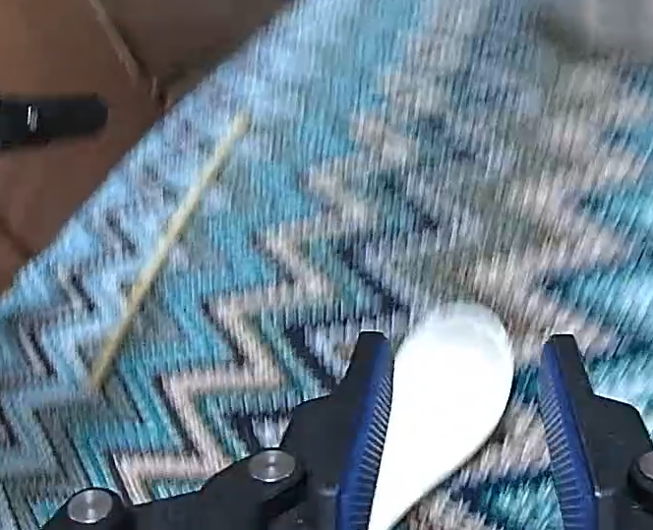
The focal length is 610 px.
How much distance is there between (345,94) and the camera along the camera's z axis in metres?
0.346

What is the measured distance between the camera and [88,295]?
1.071 feet

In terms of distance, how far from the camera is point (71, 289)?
336 millimetres

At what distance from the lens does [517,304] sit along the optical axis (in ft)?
0.713

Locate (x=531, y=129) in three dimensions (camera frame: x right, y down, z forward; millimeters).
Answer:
(96, -64, 269)

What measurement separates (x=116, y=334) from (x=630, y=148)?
0.262 metres

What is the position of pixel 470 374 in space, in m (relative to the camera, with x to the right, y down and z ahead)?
(0.046, 0.036, 0.193)

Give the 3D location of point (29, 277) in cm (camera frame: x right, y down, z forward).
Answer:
(-19.3, 1.3, 35.8)

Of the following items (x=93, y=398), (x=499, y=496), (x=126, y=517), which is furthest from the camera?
(x=93, y=398)

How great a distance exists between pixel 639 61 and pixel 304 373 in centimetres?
22.5

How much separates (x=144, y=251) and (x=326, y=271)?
0.121 metres

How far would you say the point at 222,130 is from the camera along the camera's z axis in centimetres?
37.3

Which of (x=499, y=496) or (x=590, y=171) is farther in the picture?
(x=590, y=171)

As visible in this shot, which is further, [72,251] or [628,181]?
[72,251]

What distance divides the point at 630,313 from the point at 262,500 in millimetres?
166

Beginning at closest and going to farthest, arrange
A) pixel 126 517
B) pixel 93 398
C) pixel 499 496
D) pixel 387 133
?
pixel 126 517, pixel 499 496, pixel 93 398, pixel 387 133

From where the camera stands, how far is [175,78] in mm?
570

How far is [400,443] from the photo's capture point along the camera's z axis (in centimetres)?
19.6

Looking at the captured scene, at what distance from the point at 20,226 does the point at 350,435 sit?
2.249 feet

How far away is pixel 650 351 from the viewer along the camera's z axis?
0.183m

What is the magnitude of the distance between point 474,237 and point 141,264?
0.597 ft

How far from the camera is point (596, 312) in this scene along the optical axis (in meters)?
0.201

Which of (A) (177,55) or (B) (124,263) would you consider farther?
(A) (177,55)
